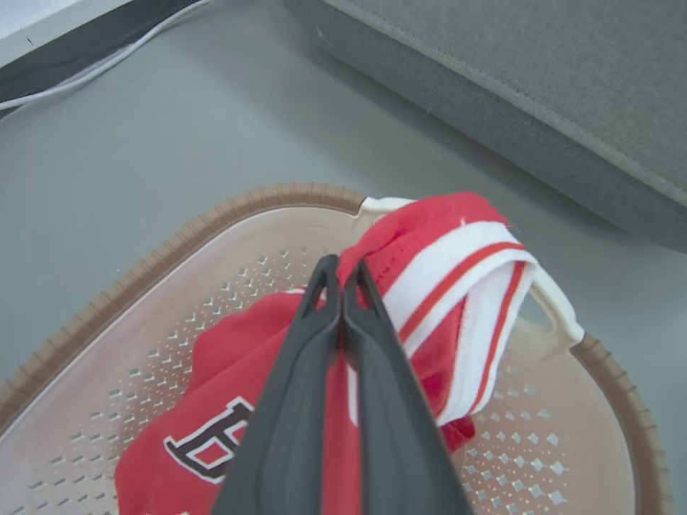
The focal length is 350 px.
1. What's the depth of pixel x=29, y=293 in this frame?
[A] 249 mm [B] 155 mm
[A] 249 mm
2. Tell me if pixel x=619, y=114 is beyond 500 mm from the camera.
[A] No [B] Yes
[A] No
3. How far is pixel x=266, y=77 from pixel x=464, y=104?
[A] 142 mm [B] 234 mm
[B] 234 mm
